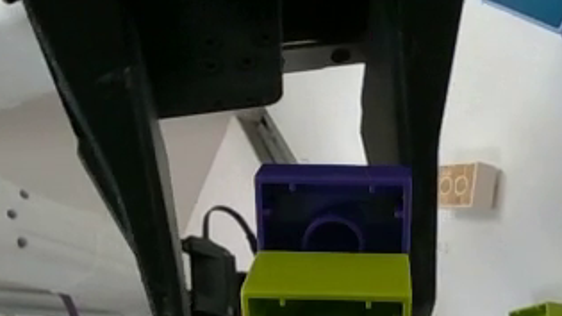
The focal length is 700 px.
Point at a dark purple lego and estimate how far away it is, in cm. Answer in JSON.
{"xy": [314, 207], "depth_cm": 14.5}
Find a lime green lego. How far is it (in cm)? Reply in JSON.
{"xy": [327, 315], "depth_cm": 13.4}
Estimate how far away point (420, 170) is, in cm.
16.0
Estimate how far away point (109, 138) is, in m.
0.143
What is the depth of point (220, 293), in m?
0.581
